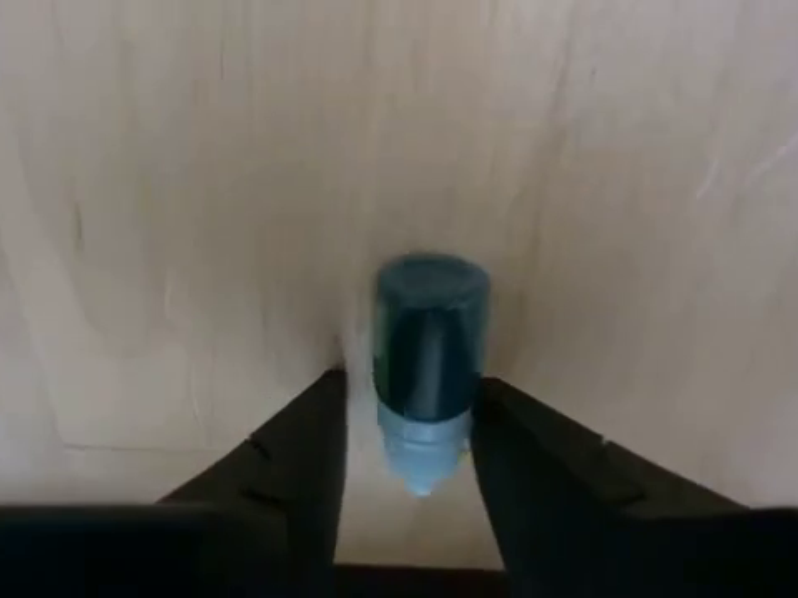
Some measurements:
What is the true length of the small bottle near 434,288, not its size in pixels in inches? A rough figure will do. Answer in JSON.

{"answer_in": 2}

